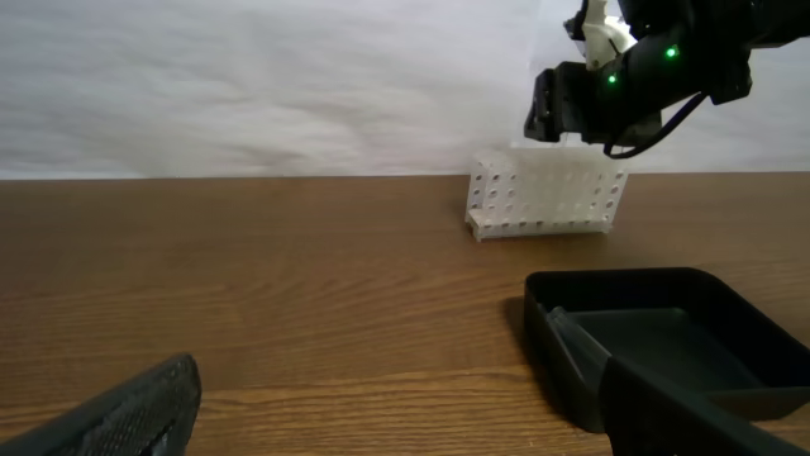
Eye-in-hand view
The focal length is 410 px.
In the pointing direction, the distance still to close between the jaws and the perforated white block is 0.38 m.
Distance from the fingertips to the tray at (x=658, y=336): 0.35 m.
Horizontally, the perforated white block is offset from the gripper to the right.
